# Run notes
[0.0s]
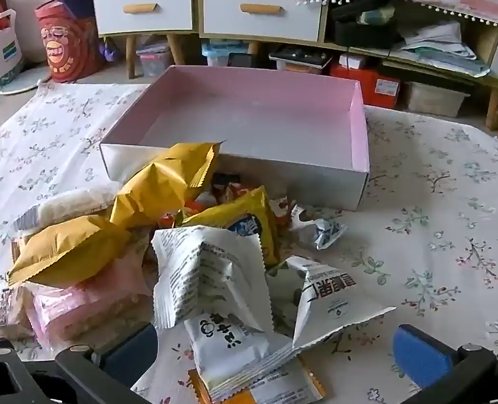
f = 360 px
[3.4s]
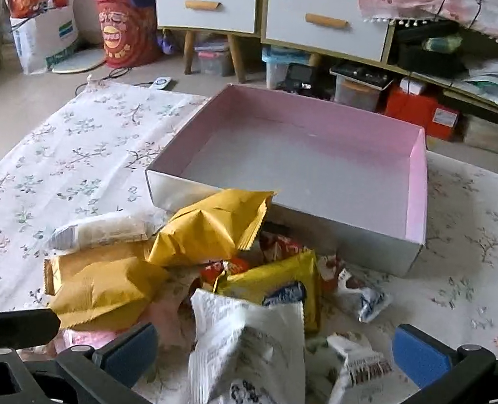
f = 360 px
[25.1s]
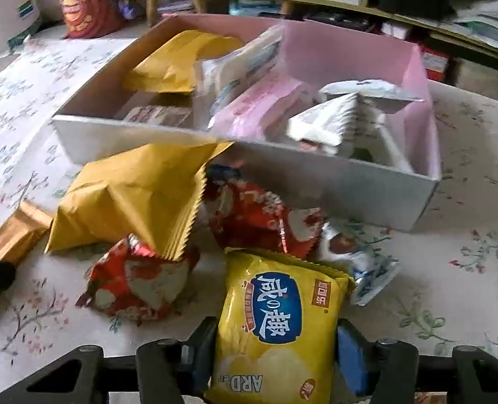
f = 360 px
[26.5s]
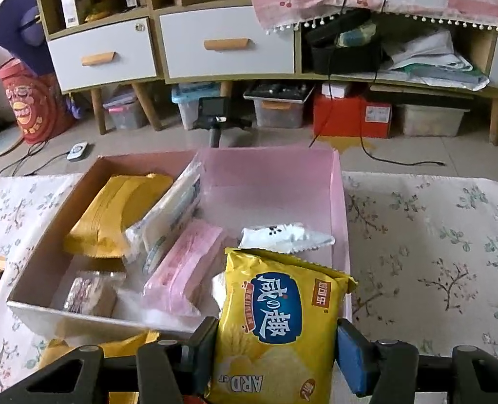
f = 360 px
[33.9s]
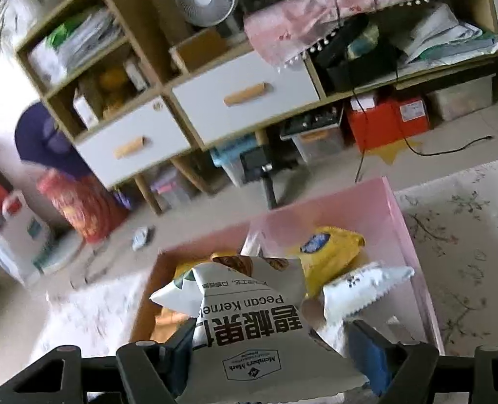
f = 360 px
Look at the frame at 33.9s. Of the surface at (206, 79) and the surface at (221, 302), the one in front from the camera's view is the surface at (221, 302).
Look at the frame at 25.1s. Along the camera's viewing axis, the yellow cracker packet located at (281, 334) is 11.5 cm out.
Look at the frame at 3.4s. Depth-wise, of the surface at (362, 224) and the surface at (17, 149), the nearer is the surface at (362, 224).
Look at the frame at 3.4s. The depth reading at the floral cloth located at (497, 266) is 29.9 cm.
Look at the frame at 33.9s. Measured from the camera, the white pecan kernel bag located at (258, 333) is 11.6 cm away.
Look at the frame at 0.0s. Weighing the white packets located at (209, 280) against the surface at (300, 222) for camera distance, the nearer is the white packets located at (209, 280).
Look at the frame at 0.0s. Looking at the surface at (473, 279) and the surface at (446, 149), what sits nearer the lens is the surface at (473, 279).
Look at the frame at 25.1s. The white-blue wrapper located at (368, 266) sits 16.8 cm from the camera.
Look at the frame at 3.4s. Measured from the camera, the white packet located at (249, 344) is 17.8 cm away.
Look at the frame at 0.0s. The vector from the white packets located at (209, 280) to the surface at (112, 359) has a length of 10.9 cm.
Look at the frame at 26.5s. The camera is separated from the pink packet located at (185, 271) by 25.0 cm.
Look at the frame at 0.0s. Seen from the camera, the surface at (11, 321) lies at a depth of 21.8 cm.
